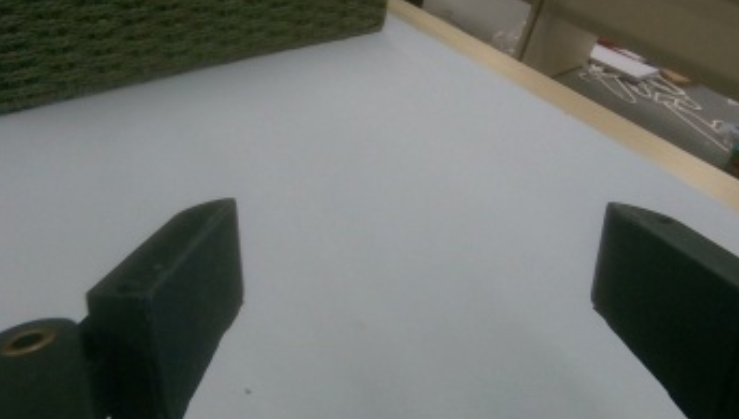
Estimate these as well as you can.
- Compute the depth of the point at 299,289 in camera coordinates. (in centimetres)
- I'd estimate 25.2 centimetres.
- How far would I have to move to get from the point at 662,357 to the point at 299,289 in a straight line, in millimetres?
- ~193 millimetres
